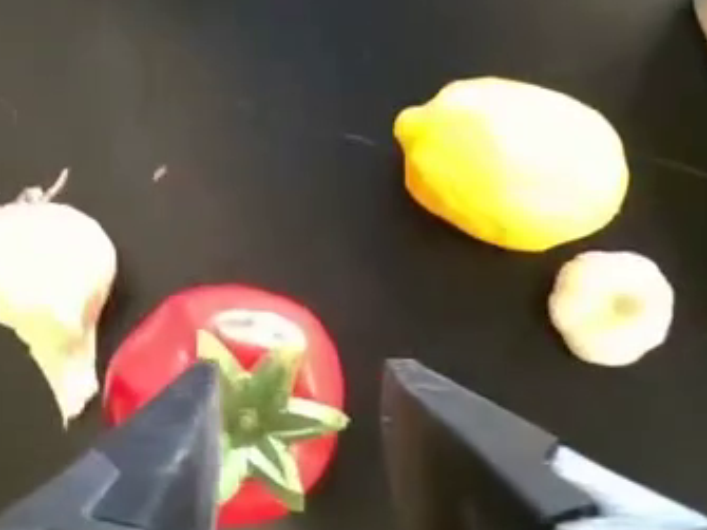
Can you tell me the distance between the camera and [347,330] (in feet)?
0.776

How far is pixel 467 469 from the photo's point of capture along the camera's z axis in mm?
78

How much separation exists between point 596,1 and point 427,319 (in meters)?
0.132

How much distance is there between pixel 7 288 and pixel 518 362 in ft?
0.545

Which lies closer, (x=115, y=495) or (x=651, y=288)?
(x=115, y=495)

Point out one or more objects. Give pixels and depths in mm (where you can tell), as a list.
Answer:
- garlic bulb [43, 281]: 192 mm
- red tomato [226, 387]
- small garlic [610, 305]: 221 mm
- lemon [511, 161]: 204 mm

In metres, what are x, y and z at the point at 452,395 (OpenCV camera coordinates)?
(0.013, 0.017, 0.093)

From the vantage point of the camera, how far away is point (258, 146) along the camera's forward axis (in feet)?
0.794

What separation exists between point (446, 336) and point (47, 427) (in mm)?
139

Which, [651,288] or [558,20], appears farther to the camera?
[558,20]

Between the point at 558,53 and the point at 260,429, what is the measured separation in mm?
174

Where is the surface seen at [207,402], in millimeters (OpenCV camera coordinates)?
(-19, 18, 86)

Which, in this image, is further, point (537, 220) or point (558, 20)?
point (558, 20)

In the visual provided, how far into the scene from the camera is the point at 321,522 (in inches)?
8.91

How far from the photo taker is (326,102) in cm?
24.7

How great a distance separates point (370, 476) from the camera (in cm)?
23.0

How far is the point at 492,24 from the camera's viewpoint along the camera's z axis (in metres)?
0.258

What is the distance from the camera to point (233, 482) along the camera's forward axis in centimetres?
16.7
